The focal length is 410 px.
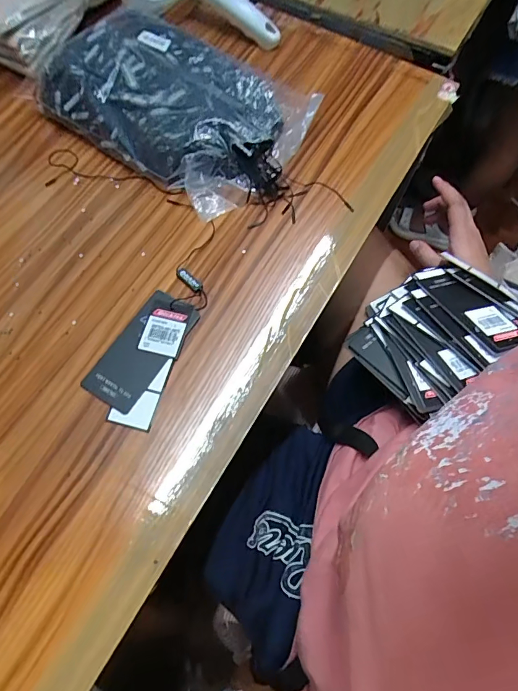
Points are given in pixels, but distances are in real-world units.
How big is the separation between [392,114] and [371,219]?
0.158 m

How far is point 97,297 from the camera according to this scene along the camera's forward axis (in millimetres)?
374

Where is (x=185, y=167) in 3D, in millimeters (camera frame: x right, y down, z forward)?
(-72, -173, 402)

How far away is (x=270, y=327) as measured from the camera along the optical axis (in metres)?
0.368

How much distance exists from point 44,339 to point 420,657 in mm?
344

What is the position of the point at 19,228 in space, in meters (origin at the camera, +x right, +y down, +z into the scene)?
(-0.235, -0.115, 0.402)

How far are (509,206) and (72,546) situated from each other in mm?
2074

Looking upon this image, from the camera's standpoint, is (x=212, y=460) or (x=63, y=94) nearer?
(x=212, y=460)

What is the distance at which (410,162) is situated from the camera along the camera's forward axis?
45.2 centimetres

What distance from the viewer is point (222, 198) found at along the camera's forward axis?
1.370 ft

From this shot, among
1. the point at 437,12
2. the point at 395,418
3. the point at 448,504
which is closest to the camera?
the point at 448,504

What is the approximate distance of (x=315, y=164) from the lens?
44.4 centimetres

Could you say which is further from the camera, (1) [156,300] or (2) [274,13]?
(2) [274,13]

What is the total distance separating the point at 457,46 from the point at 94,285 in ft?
1.689

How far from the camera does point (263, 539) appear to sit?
14.58 inches

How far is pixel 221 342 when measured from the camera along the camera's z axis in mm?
363

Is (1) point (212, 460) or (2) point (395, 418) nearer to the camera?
(1) point (212, 460)

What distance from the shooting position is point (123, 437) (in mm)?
327

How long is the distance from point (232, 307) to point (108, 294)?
115mm

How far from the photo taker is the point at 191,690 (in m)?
0.970

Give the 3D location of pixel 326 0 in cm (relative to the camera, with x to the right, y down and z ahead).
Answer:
(8.6, -44.3, 53.5)

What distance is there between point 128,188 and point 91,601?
36.5cm

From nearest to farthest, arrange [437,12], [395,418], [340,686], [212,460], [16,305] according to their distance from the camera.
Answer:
[340,686] → [212,460] → [16,305] → [395,418] → [437,12]
